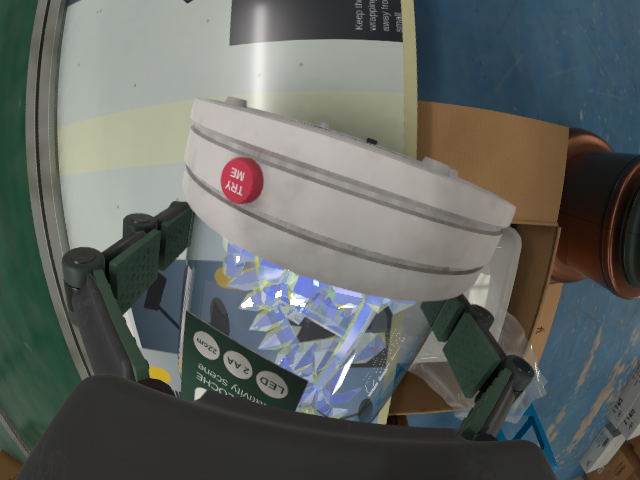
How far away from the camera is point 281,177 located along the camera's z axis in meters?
0.077

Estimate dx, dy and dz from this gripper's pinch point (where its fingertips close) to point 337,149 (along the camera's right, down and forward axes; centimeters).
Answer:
(0.7, -3.2, -10.0)

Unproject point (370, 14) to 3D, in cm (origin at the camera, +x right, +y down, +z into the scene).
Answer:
(3.6, -16.2, 18.4)

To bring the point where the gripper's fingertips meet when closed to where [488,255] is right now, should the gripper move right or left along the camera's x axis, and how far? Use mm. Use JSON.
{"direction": "right", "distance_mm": 62}

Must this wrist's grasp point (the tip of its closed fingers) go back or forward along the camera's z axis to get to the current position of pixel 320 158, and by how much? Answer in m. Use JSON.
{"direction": "back", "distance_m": 0.098}

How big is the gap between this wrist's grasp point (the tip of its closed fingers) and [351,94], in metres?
0.119

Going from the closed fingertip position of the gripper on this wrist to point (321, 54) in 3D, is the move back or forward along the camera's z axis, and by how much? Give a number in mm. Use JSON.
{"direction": "forward", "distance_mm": 25}

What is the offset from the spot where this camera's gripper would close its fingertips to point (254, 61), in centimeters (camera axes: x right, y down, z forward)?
(-4.4, -13.9, 2.8)

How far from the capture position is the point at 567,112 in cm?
83.4

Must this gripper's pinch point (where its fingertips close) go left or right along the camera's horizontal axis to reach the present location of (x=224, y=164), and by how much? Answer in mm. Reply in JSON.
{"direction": "left", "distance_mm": 24}

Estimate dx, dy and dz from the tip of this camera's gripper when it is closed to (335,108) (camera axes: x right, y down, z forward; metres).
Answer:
(0.013, -0.102, 0.036)

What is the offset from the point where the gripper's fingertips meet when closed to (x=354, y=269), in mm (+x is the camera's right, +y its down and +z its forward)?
(12, -3, -88)

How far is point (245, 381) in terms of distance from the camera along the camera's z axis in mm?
107

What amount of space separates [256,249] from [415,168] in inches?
1.86

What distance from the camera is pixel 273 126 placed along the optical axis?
0.073 m

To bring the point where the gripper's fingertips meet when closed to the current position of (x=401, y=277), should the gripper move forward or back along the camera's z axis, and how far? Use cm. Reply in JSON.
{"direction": "back", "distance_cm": 8.5}

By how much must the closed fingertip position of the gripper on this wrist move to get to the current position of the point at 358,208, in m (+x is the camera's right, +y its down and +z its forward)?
(0.012, -0.019, -0.095)

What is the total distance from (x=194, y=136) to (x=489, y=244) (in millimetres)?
106

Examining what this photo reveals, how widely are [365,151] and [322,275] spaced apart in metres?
0.034

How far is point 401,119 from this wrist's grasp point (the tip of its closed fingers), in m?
0.118
